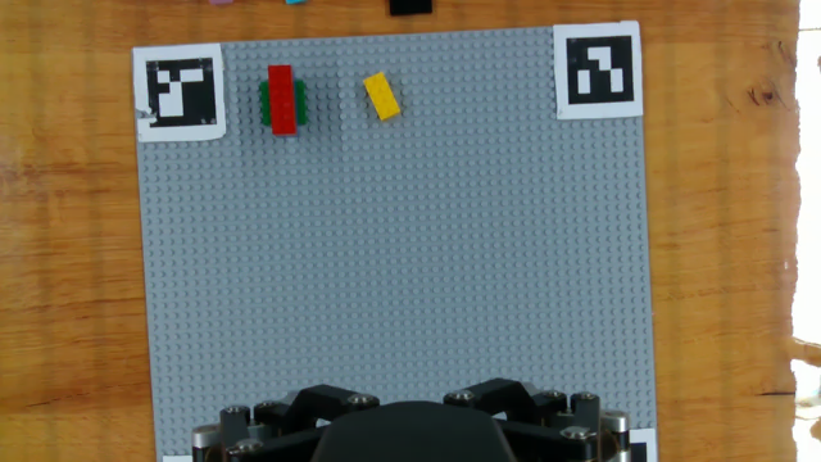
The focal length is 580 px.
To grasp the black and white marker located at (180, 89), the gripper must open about 7 centimetres.
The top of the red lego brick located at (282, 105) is 3 centimetres above the table.
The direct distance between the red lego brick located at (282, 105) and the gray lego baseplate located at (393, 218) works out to 11 centimetres.
